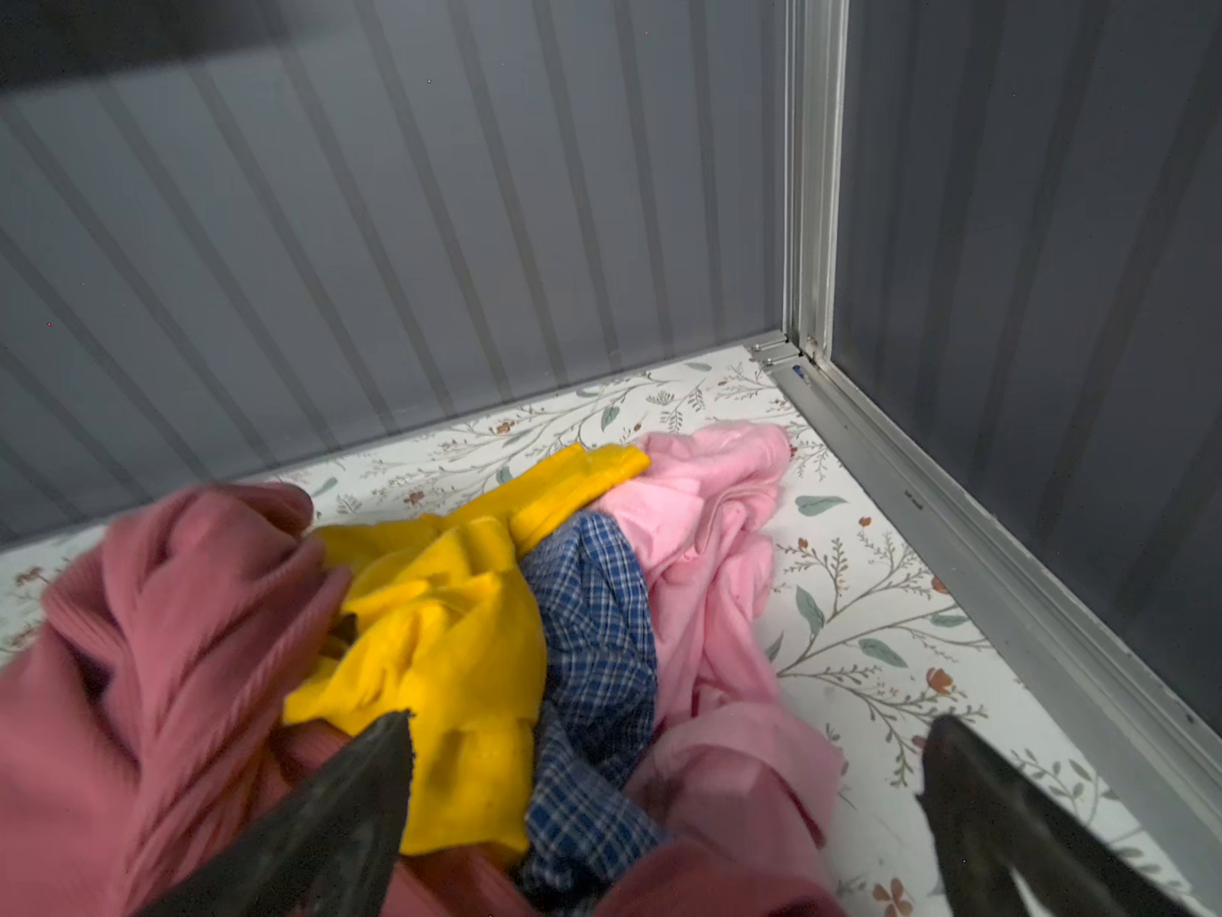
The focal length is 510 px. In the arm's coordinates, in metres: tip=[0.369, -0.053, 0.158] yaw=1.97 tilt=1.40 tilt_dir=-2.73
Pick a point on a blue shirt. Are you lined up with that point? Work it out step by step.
Blue shirt: at (596, 602)
Going straight down, the gripper lands: below the image
Error right in the image ≈ -0.037 m
Error up in the image ≈ 0.094 m
Image right, in the arm's axes = (cos(yaw), sin(yaw)) = (cos(1.97), sin(1.97)) = (-0.389, 0.921)
Image up, in the arm's axes = (-sin(yaw), cos(yaw)) = (-0.921, -0.389)
Move = error right × image right + error up × image up = -0.037 × (-0.389, 0.921) + 0.094 × (-0.921, -0.389) = (-0.072, -0.071) m
Goal = tip + move = (0.369, -0.053) + (-0.072, -0.071) = (0.297, -0.124) m
Distance to move = √((-0.072)² + (-0.071)²) = 0.101 m
Lined up (within 0.02 m)? 0.101 ≥ 0.02, so no
